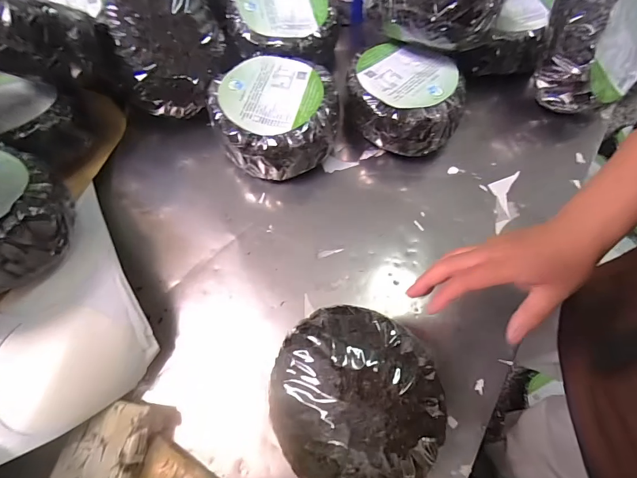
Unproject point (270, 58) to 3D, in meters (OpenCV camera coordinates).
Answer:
(-0.075, -0.284, 0.562)

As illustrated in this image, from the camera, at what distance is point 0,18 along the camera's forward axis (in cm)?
39.2

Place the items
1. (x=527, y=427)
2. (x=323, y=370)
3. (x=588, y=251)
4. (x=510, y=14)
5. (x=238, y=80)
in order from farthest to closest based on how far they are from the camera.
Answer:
(x=527, y=427), (x=510, y=14), (x=238, y=80), (x=323, y=370), (x=588, y=251)

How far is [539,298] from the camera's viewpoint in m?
0.29

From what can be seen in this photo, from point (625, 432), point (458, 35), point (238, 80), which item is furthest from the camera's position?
point (238, 80)

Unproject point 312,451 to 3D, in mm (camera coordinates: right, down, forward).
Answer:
(-6, 213, 360)

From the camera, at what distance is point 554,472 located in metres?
0.69

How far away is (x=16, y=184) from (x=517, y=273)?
0.54 metres

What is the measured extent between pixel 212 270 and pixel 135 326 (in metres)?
0.12

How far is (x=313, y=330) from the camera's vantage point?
15.92 inches

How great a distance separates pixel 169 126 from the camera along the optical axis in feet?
2.17

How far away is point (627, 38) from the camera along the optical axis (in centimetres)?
52.7

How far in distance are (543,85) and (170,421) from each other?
72.8 centimetres

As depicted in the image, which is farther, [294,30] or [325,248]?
[294,30]

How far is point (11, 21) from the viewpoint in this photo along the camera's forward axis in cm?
39.5

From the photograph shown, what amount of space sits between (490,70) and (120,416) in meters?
0.77

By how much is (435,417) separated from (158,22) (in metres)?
0.64

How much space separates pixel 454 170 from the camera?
0.59 m

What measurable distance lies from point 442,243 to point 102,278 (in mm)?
471

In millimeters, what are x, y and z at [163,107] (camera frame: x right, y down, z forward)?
(-247, -208, 569)

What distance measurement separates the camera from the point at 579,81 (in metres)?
0.53

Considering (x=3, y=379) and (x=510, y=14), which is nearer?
(x=3, y=379)

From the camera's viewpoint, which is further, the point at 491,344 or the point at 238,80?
the point at 238,80
